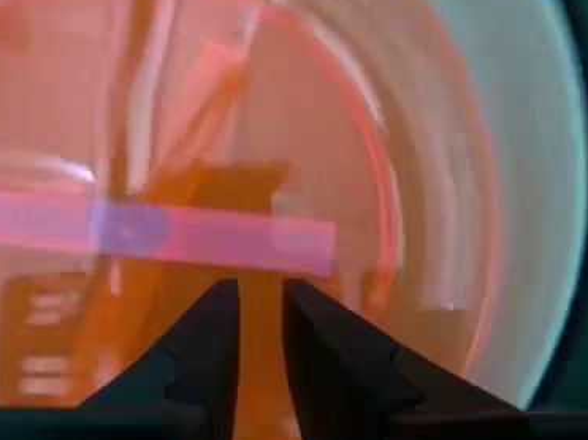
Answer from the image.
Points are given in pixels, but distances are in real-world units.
How far from the point at (100, 374) is the point at (552, 227)? Answer: ~4.2 inches
Compute the depth of the point at (298, 201) in camera coordinates. Answer: ~4.6 inches
For this image, determine the depth of the point at (552, 227). Answer: ~4.9 inches
I want to know how far the point at (395, 394) is from the camera. Answer: ~2.5 inches
what is distance of the point at (11, 146) to the camera Answer: ~4.3 inches
From this vantage point, how far off is the point at (290, 166)? Answer: ~4.6 inches
From where this photo was taken, how far away is the point at (149, 125)? Answer: ~4.5 inches
